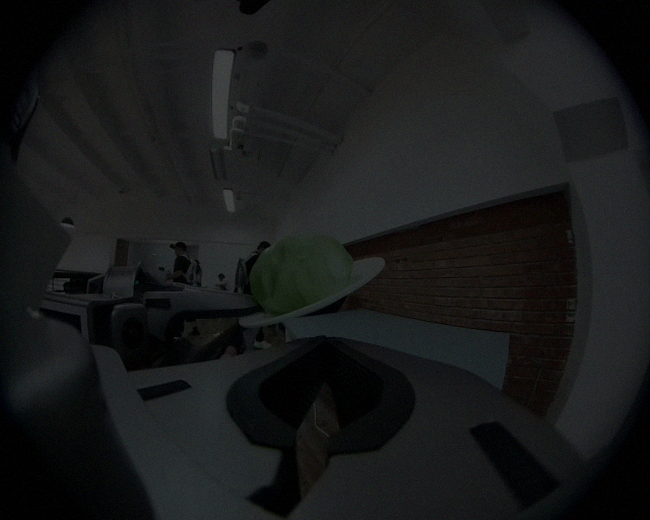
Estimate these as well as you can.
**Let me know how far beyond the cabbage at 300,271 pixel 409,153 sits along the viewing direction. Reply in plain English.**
Depth-wise, pixel 409,153 exceeds the cabbage at 300,271 by 76.1 cm.

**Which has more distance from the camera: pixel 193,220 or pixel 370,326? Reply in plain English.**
Of pixel 370,326 and pixel 193,220, the one sitting further away is pixel 193,220.

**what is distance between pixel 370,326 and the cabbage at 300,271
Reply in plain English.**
Going straight from pixel 370,326 to the cabbage at 300,271 covers 94.7 cm.

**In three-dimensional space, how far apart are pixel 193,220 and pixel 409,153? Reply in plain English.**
The actual distance between pixel 193,220 and pixel 409,153 is close to 572.1 cm.

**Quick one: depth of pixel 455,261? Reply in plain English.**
Pixel 455,261 has a depth from the camera of 75.4 cm.

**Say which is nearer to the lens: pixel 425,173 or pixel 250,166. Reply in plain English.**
Of pixel 425,173 and pixel 250,166, the camera is closer to pixel 425,173.

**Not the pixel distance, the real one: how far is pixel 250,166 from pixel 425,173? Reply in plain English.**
Pixel 250,166 and pixel 425,173 sit about 242.7 cm from each other.

